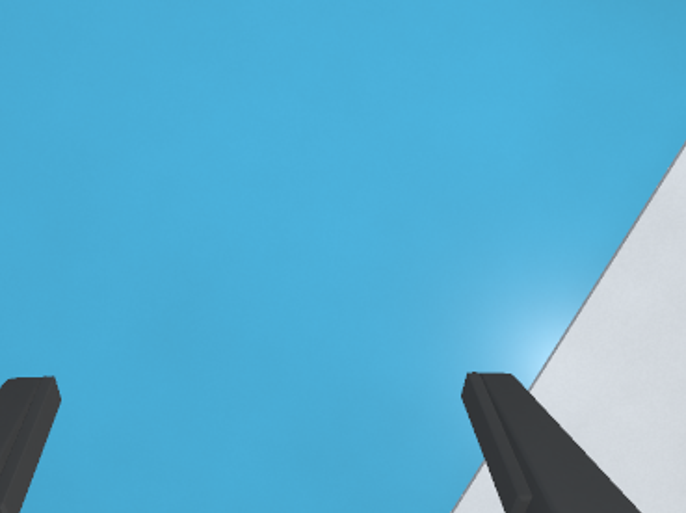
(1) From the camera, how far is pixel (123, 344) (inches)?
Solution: 5.4 in
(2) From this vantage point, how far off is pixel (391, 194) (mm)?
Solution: 139 mm
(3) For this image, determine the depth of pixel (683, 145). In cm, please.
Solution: 14.6 cm
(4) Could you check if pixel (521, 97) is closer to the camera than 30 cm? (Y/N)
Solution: Y
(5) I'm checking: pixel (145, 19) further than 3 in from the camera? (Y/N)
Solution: Y
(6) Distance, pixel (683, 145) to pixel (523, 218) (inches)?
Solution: 1.6 in
